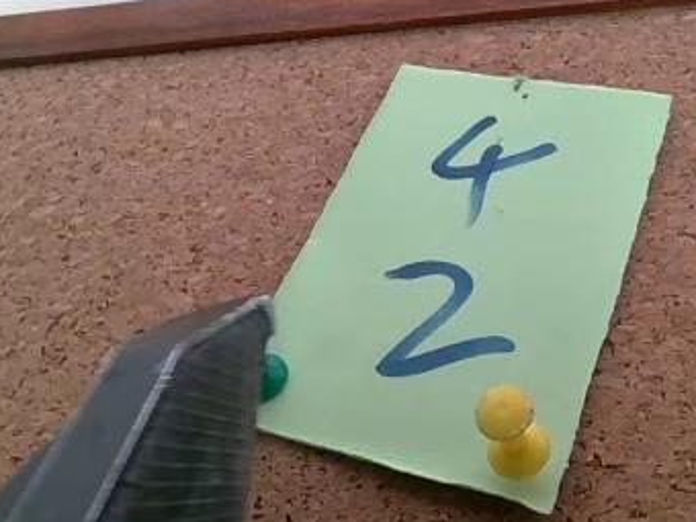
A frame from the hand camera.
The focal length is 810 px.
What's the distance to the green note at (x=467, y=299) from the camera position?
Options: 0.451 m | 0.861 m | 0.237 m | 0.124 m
0.124 m
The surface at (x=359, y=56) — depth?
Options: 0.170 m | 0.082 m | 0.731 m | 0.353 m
0.170 m
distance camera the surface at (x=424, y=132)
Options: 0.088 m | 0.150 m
0.150 m
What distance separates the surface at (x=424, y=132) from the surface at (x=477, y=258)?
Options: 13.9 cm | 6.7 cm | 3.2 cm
3.2 cm
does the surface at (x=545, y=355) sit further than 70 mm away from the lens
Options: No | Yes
Yes
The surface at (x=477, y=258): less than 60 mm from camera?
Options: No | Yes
No
